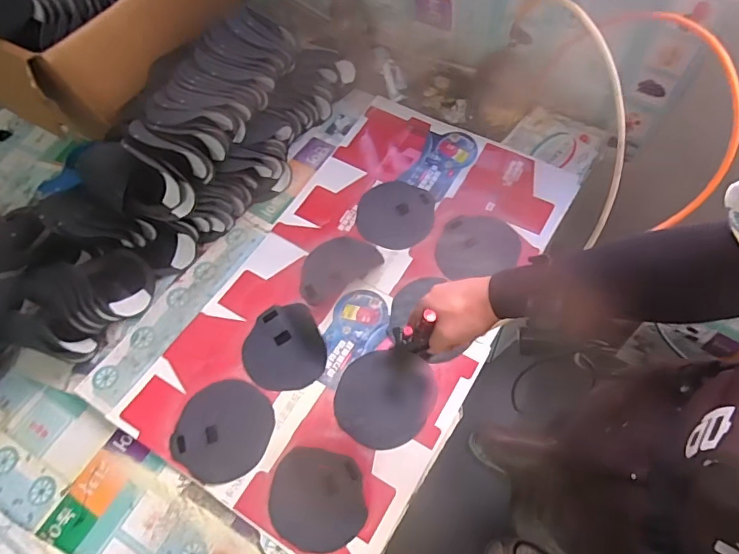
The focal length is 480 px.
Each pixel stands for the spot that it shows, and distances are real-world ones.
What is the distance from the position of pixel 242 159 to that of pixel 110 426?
491 mm

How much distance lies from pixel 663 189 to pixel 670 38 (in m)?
0.26

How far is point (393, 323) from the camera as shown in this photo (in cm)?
81.0

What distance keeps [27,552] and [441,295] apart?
0.70 meters

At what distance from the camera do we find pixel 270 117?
975 mm

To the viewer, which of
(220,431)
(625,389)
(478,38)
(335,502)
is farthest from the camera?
(478,38)

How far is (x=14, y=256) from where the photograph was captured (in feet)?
3.00

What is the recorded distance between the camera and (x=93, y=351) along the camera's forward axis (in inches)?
33.60

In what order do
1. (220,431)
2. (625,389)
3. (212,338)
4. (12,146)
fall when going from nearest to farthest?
1. (625,389)
2. (220,431)
3. (212,338)
4. (12,146)

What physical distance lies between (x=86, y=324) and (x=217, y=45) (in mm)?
528

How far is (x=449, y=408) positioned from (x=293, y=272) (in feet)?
1.21

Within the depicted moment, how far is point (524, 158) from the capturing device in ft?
3.06

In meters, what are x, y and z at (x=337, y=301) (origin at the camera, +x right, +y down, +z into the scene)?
(-0.053, 0.044, 0.849)

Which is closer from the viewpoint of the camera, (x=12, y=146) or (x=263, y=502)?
(x=263, y=502)

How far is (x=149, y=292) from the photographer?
90.1 centimetres

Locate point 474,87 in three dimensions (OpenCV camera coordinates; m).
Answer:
(0.227, -0.406, 1.008)

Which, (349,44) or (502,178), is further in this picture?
(349,44)

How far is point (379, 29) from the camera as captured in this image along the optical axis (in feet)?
3.59

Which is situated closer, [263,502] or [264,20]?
[263,502]

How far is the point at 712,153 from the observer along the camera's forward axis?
724 mm

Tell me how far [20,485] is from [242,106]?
695mm

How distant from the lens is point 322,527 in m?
0.68

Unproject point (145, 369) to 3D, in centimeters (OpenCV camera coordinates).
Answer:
(-36.6, 15.3, 83.4)
